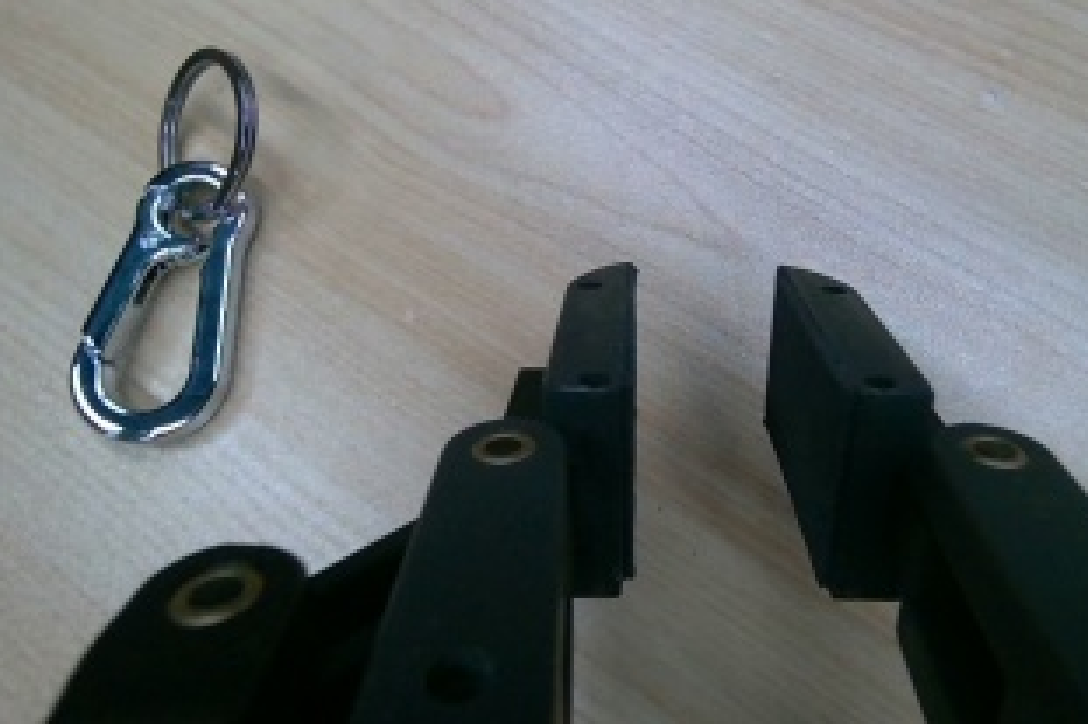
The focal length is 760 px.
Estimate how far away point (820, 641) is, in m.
0.11
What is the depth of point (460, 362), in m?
0.12
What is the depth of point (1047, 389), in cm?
11.9
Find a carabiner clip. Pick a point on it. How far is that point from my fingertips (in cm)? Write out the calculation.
Where the fingertips would meet: pixel (701, 362), depth ≈ 11.2 cm
Carabiner clip: pixel (194, 232), depth ≈ 13.1 cm
Forward = object depth - fingertip depth = 13.1 - 11.2 = 1.9 cm
Right of the fingertips ≈ -8.6 cm
Down from the fingertips ≈ -2.1 cm
Total distance = √(forward² + right² + down²) = √(1.9² + (-8.6)² + (-2.1)²) = 9.1 cm
